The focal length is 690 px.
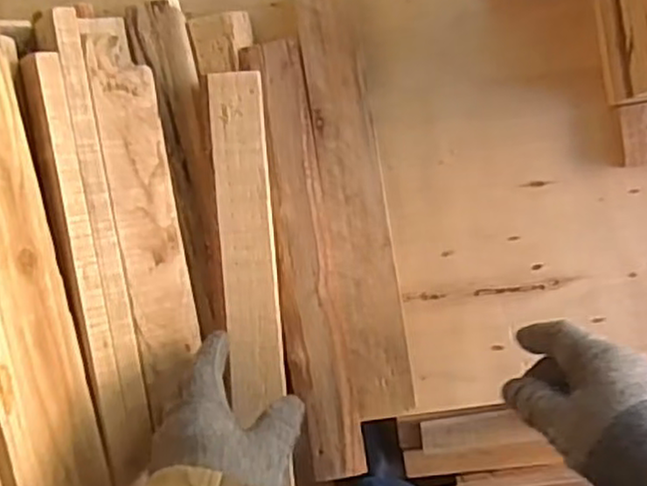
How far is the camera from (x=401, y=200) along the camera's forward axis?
1.881 ft

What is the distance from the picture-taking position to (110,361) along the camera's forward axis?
1.736 ft

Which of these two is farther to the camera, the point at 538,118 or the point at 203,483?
the point at 538,118

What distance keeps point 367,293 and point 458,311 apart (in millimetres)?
80

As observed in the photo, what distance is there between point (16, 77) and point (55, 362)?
8.35 inches

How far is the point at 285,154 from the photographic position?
1.844 ft

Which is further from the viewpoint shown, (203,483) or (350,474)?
(350,474)

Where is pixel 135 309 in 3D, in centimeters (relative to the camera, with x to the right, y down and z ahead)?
(-14.4, 5.0, 54.0)

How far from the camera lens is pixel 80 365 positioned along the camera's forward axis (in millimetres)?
525

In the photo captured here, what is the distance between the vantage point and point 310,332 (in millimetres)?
561

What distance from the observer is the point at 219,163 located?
0.55 m

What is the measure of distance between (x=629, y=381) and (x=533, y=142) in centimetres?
22.4

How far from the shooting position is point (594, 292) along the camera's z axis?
0.57m

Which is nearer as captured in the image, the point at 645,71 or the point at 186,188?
the point at 645,71

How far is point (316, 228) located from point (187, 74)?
0.538 feet

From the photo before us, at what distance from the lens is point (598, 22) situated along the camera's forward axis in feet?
1.77

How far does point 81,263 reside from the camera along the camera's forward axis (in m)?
0.52

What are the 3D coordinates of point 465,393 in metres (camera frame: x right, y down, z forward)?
(0.117, 0.123, 0.571)

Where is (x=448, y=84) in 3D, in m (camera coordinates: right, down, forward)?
(0.104, -0.132, 0.564)

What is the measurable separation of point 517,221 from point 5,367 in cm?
39.6

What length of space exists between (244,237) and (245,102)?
0.352ft
